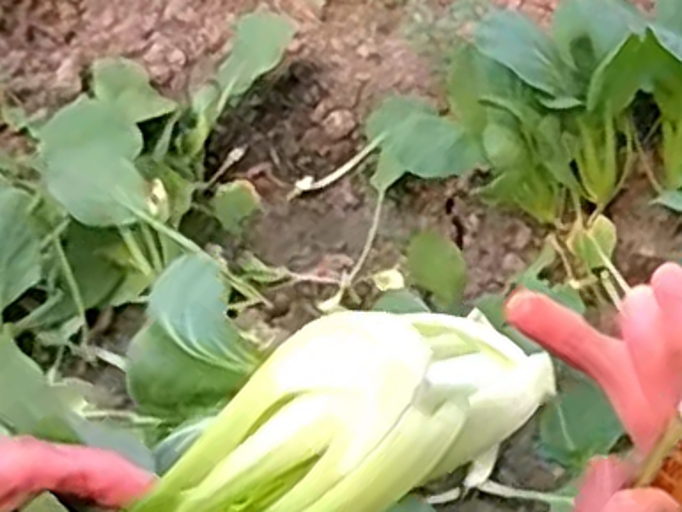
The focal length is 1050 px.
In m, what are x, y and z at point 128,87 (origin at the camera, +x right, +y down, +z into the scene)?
(-0.191, -0.154, 1.008)

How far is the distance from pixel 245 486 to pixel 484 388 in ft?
0.20

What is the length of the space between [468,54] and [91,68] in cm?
34.5

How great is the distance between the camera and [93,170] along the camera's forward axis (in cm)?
90.4

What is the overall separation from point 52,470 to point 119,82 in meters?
0.77

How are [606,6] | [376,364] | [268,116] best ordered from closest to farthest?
1. [376,364]
2. [606,6]
3. [268,116]

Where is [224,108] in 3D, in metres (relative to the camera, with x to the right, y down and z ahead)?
(-0.105, -0.134, 0.995)

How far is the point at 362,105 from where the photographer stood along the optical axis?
3.354ft

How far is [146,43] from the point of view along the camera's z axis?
1.04 metres

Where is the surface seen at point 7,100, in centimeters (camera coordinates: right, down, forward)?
(-30.0, -14.2, 102.2)

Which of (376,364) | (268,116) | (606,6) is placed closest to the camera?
(376,364)

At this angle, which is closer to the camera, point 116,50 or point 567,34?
point 567,34

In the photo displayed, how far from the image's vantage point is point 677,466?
26.4 centimetres

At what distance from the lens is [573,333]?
12.27 inches

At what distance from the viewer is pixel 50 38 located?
1085 millimetres

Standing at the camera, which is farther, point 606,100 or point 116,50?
point 116,50

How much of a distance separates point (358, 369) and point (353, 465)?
2.0 centimetres

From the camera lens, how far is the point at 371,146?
101.4 centimetres

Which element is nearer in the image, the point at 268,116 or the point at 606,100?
the point at 606,100

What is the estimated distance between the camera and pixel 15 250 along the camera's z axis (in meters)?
0.84

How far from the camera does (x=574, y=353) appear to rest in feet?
1.02

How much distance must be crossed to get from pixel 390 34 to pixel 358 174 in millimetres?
147

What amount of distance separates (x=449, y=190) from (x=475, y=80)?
10.9 centimetres
